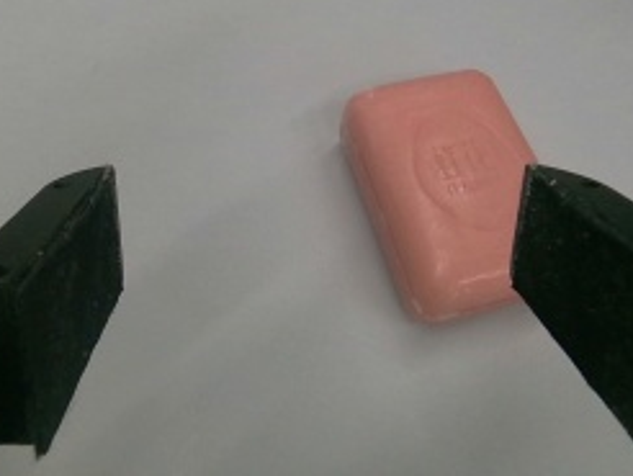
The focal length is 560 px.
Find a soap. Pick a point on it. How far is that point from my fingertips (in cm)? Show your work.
Where the fingertips would meet: at (307, 204), depth ≈ 11.4 cm
Soap: at (441, 191), depth ≈ 16.7 cm
Ahead = object depth − fingertip depth = 16.7 − 11.4 = 5.3 cm
Right of the fingertips ≈ 4.4 cm
Down from the fingertips ≈ 0.0 cm
Total distance = √(ahead² + right² + down²) = √(5.3² + 4.4² + 0.0²) = 6.9 cm
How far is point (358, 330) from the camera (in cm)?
17.3
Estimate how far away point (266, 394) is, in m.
0.16
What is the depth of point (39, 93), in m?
0.21
